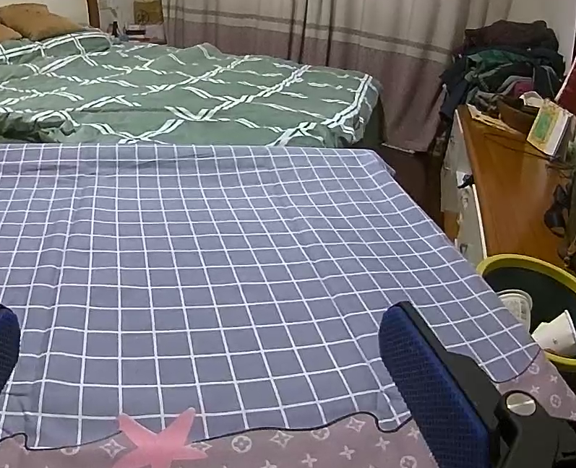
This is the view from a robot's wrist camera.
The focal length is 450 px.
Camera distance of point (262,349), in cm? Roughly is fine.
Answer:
34
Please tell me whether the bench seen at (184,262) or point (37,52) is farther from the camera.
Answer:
point (37,52)
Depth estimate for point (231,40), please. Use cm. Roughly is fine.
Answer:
323
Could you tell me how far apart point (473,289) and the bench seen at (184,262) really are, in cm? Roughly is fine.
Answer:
30
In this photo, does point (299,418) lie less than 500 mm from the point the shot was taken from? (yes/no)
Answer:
Yes.
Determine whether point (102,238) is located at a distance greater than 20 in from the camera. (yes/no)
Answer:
No.
